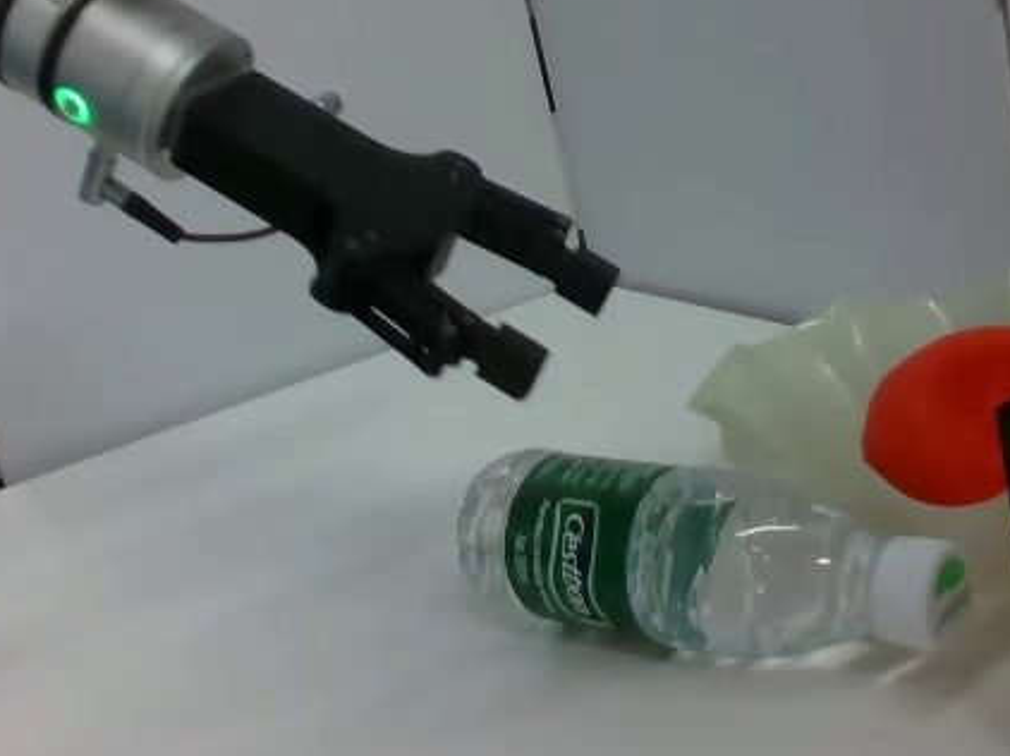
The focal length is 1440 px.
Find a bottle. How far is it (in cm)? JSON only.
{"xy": [702, 553], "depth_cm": 45.8}
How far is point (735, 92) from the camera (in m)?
0.795
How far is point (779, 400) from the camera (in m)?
0.593
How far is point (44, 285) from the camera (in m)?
0.857
